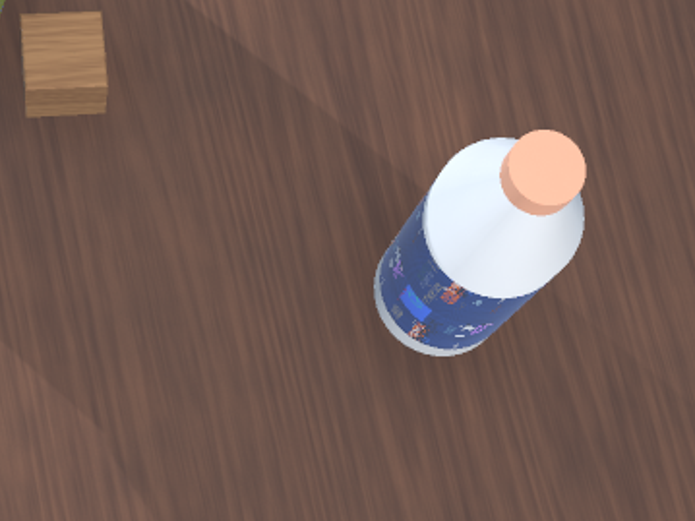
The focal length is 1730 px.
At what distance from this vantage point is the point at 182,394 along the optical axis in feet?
2.595

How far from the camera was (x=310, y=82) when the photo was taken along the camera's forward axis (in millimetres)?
843

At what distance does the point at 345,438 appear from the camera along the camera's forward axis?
79.8cm

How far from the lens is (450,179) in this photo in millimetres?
695

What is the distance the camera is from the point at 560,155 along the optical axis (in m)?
0.652

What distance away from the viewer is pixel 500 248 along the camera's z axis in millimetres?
680

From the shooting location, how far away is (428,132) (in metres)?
0.846
